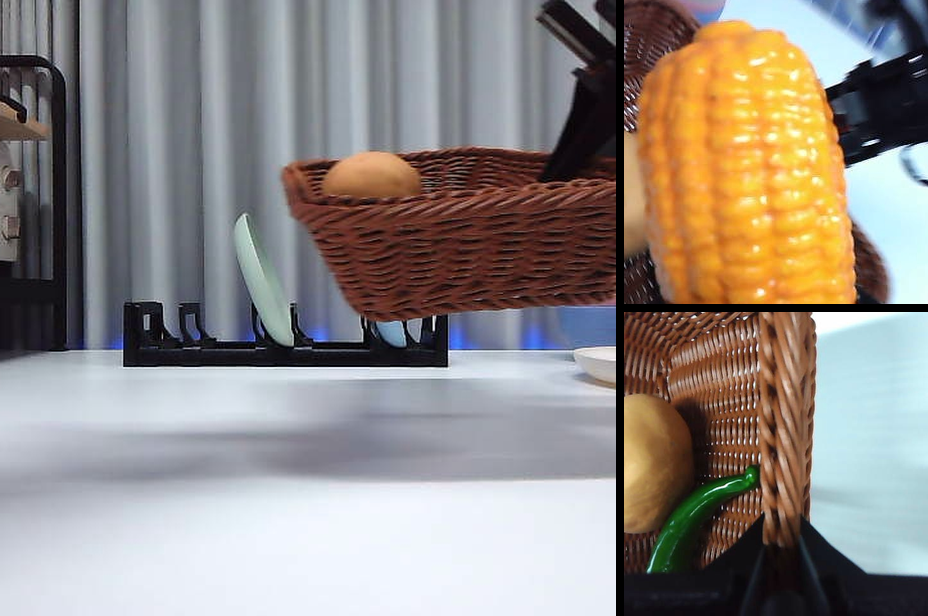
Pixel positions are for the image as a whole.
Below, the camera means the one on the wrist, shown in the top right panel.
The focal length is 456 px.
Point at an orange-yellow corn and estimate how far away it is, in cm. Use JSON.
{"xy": [745, 234], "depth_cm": 8.8}
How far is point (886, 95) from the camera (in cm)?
29.7
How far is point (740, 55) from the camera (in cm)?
9.1
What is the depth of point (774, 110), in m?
0.090
